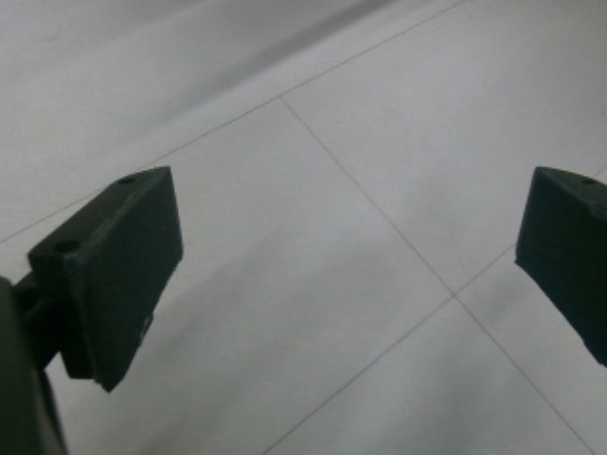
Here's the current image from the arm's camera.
Of the spot at pixel <461, 378> and the spot at pixel <486, 167>, the one with the larger depth is the spot at pixel <486, 167>.
The direct distance between the spot at pixel <230, 171> and the spot at pixel <486, 167> works out to 8.8 centimeters.
Between the spot at pixel <393, 332> and the spot at pixel <467, 95>, the lens is nearest to the spot at pixel <393, 332>.
